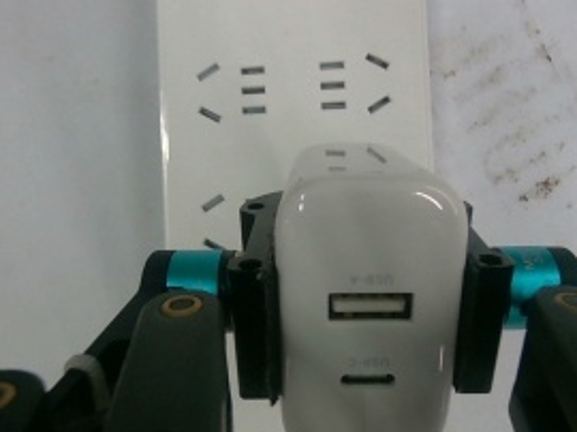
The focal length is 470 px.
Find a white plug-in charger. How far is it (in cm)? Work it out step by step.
Position in the image: (372, 219)
Opposite edges: (281, 300), (458, 300)
Apparent size = 458 − 281 = 177 px
True size ≈ 3.2 cm
Distance = focal length × true size ÷ apparent size = 470 × 3.2 ÷ 177 = 8.5 cm
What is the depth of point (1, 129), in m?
0.182
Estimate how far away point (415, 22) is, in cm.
14.4
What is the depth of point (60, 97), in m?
0.181
